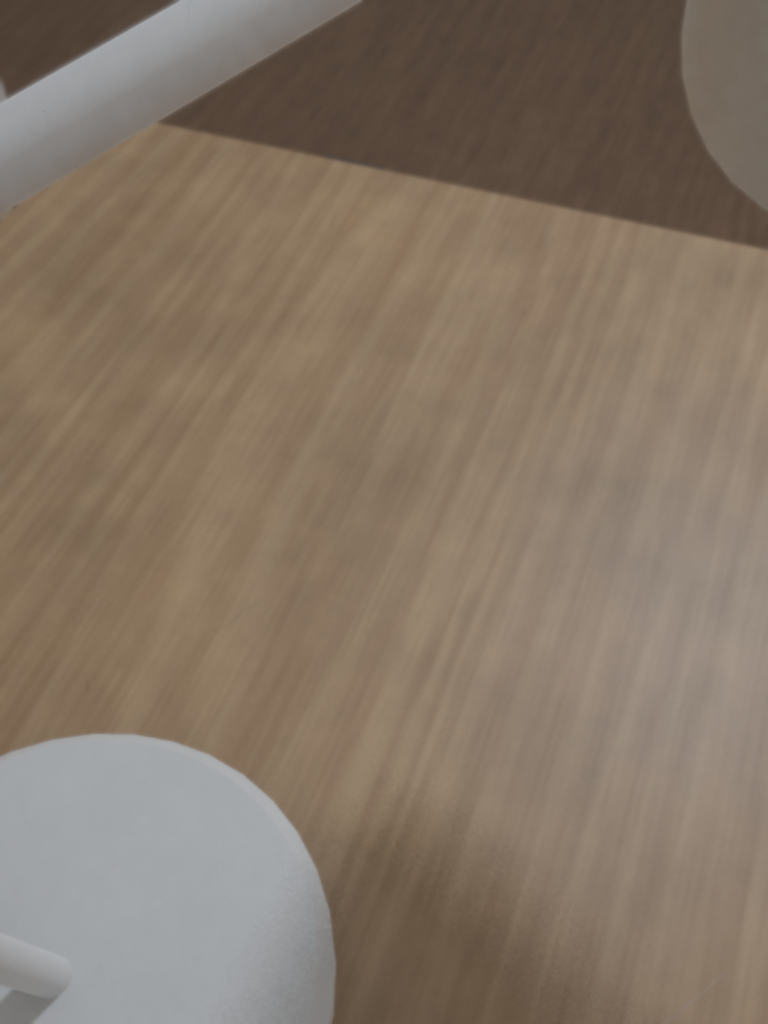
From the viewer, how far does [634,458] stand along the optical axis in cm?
47.5

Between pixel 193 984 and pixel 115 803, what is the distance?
6.5 cm

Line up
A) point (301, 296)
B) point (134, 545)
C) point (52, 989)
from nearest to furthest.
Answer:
point (52, 989) → point (134, 545) → point (301, 296)

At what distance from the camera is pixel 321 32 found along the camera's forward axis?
225.4 cm

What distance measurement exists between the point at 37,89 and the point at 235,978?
0.857ft

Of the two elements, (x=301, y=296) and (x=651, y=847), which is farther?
(x=301, y=296)

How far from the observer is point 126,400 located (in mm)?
500

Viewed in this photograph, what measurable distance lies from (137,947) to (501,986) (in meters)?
0.111

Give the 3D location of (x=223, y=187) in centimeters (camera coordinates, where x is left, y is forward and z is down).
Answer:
(8.9, 60.5, -17.9)

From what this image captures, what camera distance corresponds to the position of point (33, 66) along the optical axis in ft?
7.138

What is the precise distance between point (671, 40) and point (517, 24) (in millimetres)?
315

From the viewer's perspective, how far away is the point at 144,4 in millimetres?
2336

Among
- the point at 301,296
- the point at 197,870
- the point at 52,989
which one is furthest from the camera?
the point at 301,296

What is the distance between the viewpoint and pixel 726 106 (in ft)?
0.845

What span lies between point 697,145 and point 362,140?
606mm

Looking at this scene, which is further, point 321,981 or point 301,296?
point 301,296

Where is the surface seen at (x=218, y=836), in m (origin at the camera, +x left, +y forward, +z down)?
(0.053, 0.349, 0.103)

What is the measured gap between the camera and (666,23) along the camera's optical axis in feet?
7.435

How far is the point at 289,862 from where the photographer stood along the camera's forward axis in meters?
0.343

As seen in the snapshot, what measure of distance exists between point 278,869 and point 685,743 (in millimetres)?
150

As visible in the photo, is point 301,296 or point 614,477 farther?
point 301,296

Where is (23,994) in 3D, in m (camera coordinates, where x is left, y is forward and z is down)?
(0.105, 0.319, 0.140)

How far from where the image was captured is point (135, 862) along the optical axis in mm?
344
